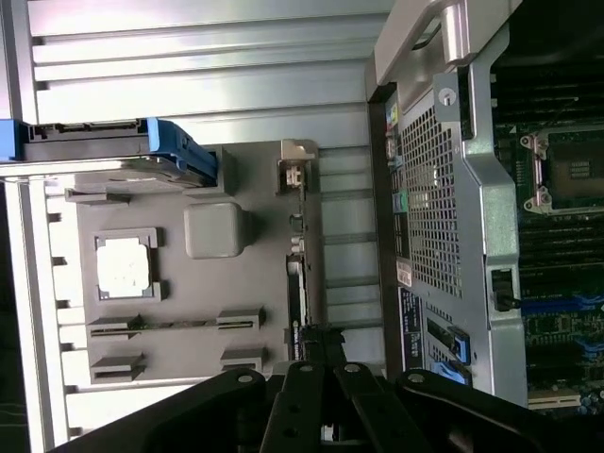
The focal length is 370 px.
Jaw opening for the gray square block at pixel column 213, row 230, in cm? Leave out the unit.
3.1
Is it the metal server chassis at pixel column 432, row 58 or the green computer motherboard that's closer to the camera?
metal server chassis
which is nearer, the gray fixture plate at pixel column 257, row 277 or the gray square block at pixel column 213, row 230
gray square block
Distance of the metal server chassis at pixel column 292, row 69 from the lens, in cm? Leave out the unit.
33.4
